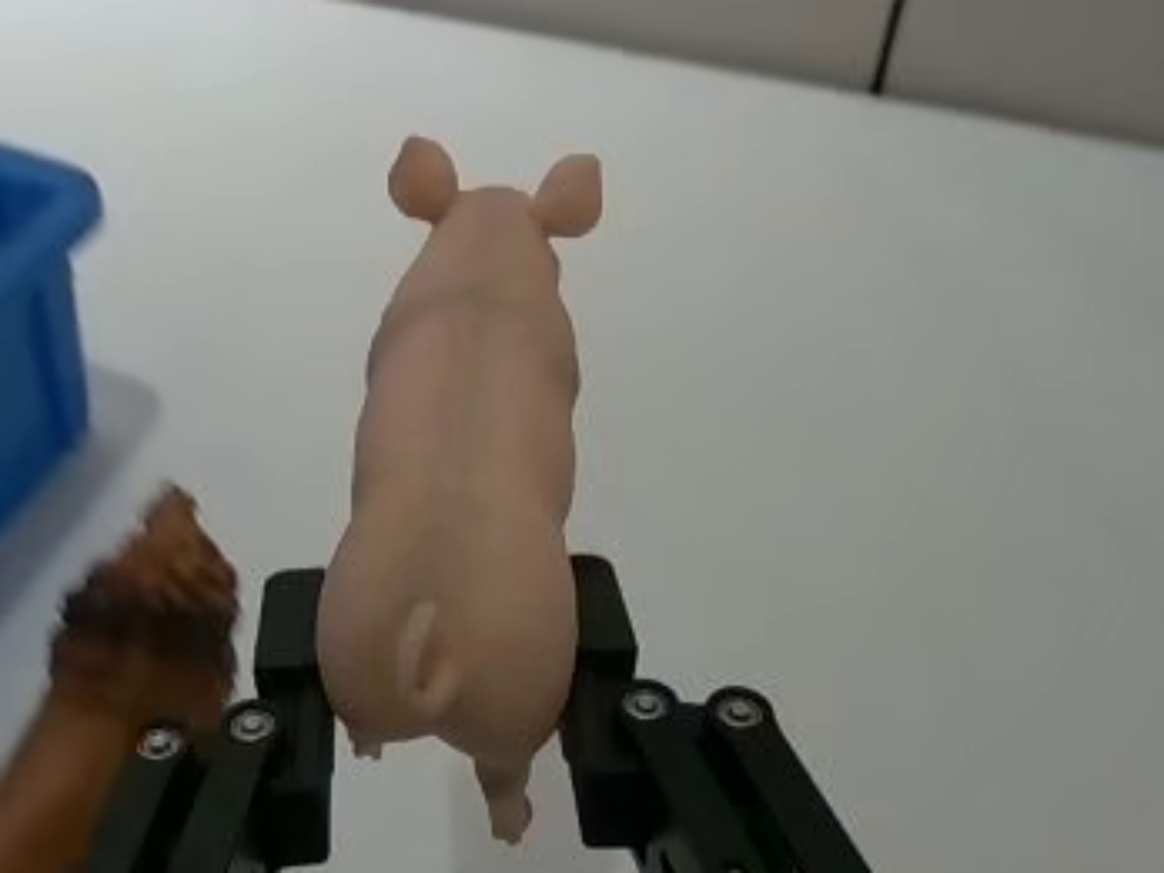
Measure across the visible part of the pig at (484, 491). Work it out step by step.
Physical size: about 2.7 cm
Edge pixels: (352, 478), (569, 500)
Size in the image = sqrt((569 - 352)^2 + (500 - 478)^2) = 218 px
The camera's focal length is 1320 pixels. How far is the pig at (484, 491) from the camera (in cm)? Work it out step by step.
Distance from the camera = focal length * physical size / size in the image = 1320 * 2.7 / 218 = 16.3 cm
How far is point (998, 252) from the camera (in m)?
0.421
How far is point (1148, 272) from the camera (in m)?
0.414
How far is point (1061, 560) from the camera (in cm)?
32.0
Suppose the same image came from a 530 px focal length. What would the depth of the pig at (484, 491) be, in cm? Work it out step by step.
Distance from the camera = focal length * physical size / size in the image = 530 * 2.7 / 218 = 6.6 cm
